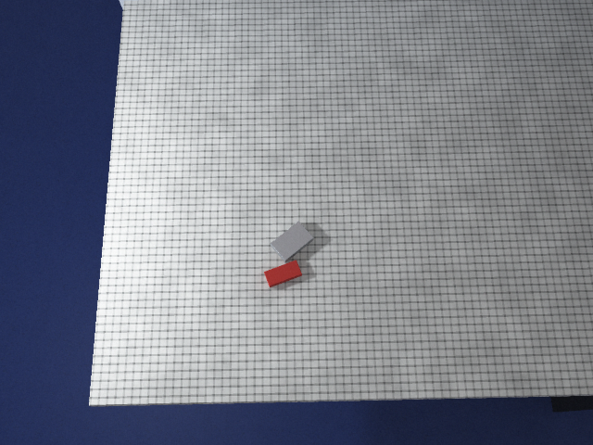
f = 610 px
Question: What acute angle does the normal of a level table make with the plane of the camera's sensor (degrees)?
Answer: 71 degrees

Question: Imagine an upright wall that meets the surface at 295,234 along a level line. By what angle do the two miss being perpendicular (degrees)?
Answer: 0 degrees

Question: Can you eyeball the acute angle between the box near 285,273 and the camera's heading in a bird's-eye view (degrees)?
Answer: 68 degrees

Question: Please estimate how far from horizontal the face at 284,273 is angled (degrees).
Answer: 0 degrees

